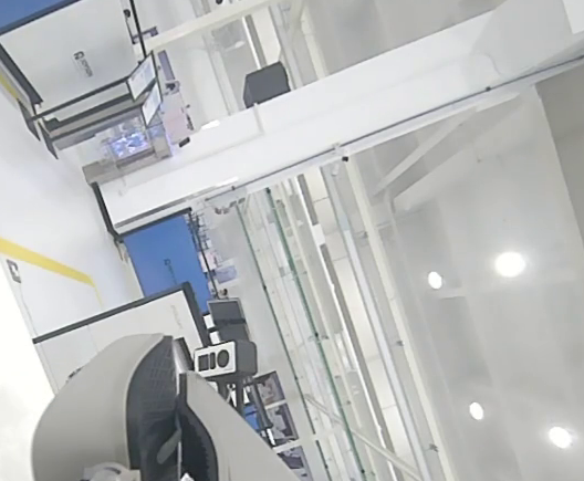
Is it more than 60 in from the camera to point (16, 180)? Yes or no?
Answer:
Yes
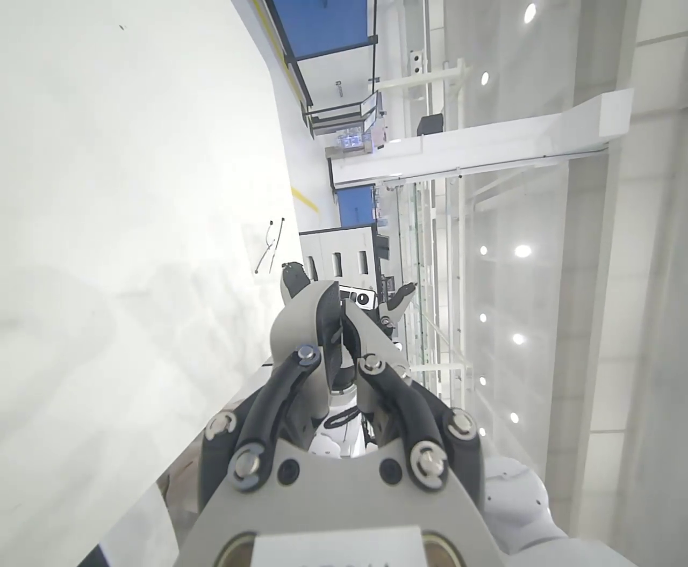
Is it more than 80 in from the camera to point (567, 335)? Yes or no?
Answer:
Yes
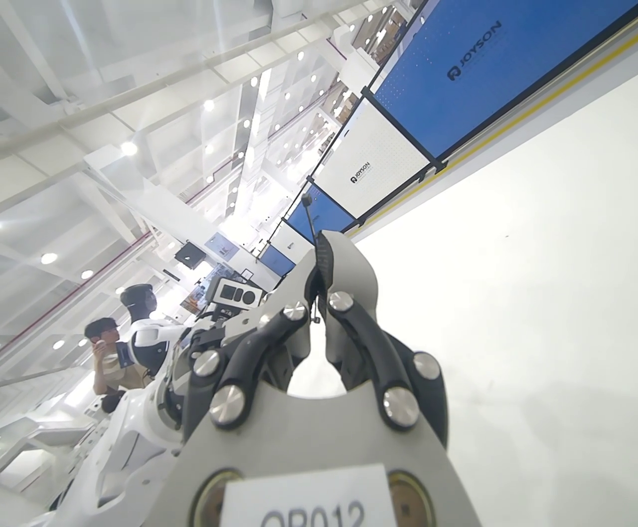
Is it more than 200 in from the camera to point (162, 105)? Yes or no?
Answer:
No
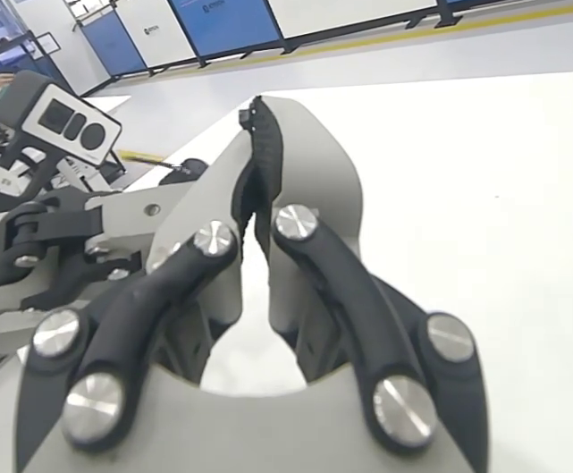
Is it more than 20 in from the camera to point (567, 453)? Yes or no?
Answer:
No
